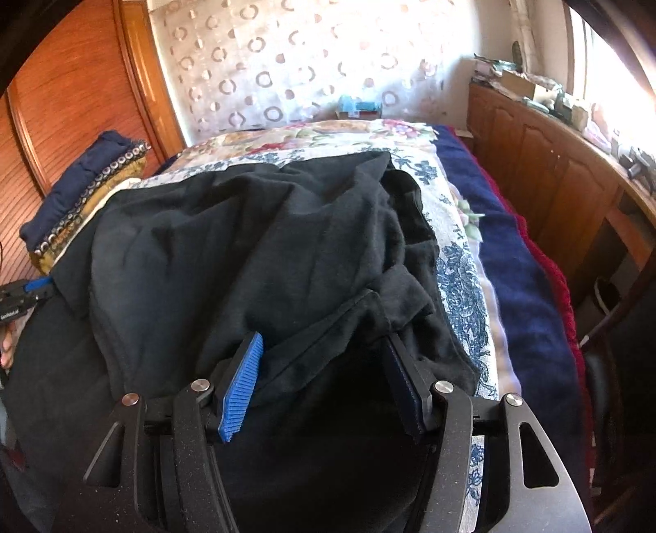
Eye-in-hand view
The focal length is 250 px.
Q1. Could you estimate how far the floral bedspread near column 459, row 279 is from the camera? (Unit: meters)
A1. 0.144 meters

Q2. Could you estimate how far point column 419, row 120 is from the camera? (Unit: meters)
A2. 1.603 meters

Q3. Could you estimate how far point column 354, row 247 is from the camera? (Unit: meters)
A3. 0.129 meters

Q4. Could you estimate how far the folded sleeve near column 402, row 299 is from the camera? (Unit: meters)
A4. 0.114 meters

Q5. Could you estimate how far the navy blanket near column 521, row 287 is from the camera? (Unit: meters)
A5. 0.406 meters

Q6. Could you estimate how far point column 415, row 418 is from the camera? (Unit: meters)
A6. 0.064 meters

